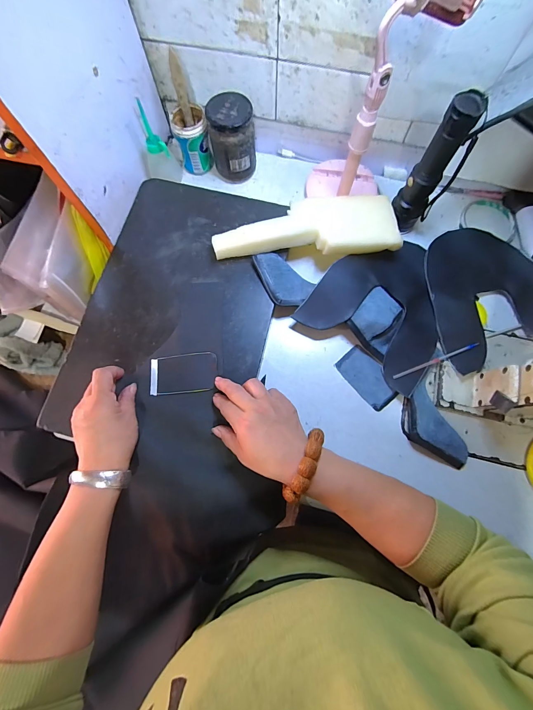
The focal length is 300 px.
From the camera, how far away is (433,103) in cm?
40.8

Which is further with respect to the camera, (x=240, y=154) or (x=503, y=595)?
(x=240, y=154)

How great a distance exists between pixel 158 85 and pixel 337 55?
10.99 inches

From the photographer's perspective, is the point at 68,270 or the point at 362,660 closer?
the point at 362,660

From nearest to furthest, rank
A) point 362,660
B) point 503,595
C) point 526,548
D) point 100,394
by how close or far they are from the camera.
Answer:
point 362,660
point 503,595
point 100,394
point 526,548

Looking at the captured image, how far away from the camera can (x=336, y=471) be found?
0.307 meters

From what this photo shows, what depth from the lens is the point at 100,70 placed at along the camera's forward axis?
36.0cm

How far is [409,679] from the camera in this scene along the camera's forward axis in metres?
0.174

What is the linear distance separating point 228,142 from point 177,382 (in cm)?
34.9

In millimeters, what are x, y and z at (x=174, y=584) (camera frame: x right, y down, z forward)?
(-118, 293, 384)

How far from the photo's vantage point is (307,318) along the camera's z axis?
413 mm

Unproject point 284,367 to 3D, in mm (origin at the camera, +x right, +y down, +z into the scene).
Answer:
(26, 18, 421)

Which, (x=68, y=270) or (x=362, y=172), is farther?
(x=362, y=172)

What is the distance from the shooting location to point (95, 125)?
372 millimetres

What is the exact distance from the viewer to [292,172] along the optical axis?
510 mm

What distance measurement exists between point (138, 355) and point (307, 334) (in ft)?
0.776

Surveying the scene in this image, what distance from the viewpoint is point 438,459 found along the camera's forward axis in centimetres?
38.2

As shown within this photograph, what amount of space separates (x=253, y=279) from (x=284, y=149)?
0.833 feet

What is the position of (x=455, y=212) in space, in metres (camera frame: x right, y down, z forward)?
(0.302, -0.227, 0.480)

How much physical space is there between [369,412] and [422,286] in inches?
7.83

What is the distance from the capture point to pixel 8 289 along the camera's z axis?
16.40 inches

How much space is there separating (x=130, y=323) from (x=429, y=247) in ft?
1.474

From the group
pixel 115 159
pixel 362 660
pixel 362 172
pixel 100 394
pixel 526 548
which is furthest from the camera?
pixel 362 172
